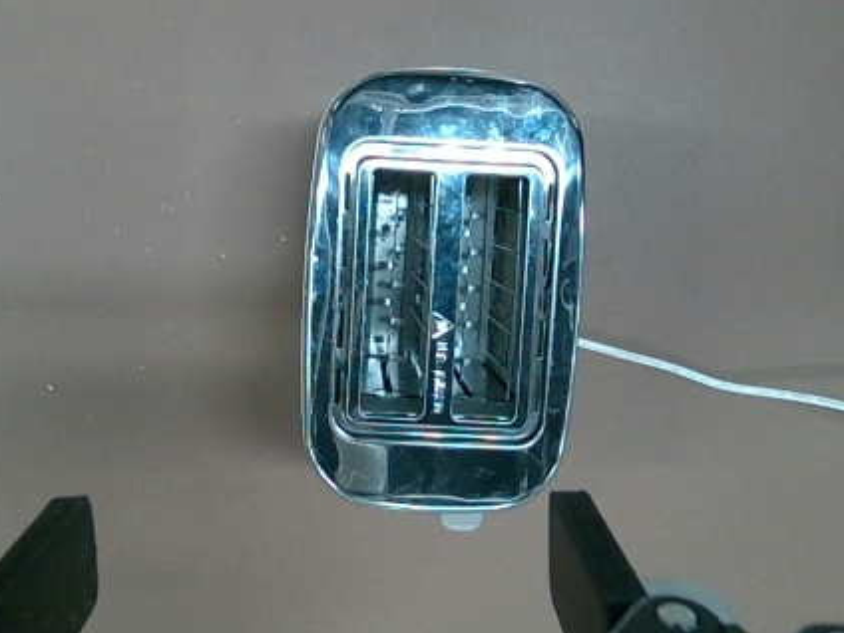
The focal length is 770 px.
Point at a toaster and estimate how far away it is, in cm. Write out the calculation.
Location: (444, 287)
Edges: (429, 509), (455, 70)
Size in the image = sqrt((455 - 429)^2 + (509 - 70)^2) = 440 px
Real size: about 24.9 cm
Distance = focal length * real size / size in the image = 770 * 24.9 / 440 = 43.6 cm
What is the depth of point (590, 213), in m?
0.61
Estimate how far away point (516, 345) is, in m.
0.45
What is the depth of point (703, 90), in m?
0.61
